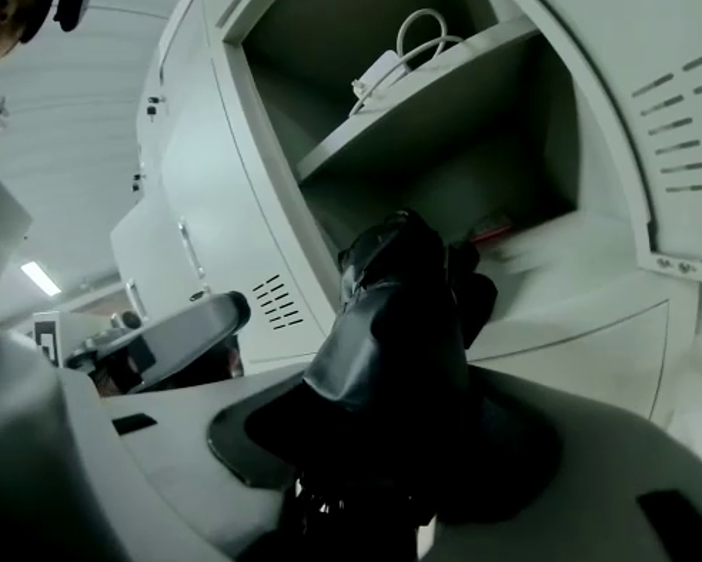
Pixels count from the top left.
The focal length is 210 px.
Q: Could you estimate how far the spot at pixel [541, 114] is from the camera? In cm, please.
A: roughly 18.3 cm
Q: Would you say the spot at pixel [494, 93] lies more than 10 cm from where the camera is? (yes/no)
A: yes
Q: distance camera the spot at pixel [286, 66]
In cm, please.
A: roughly 26.7 cm
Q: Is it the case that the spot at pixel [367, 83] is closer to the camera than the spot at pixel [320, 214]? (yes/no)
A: yes
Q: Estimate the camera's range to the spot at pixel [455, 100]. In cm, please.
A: roughly 17.9 cm
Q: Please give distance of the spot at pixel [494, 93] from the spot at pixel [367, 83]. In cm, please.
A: roughly 19.1 cm
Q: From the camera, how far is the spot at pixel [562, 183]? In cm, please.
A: roughly 23.0 cm
